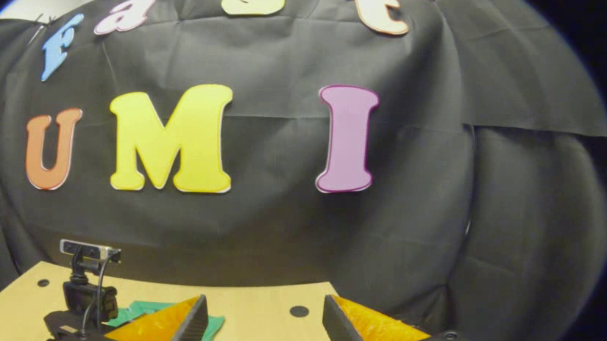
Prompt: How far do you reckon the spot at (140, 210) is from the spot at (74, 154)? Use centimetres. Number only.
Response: 31.4

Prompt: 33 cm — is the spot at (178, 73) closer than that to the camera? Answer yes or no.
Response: No.

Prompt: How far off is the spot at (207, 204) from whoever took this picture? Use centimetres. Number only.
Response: 55.0

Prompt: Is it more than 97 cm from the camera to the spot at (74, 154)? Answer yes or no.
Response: No.

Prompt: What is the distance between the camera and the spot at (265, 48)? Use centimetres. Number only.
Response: 58.0

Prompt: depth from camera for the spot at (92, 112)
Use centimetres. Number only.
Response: 46.1

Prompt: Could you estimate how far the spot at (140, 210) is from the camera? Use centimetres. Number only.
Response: 50.8

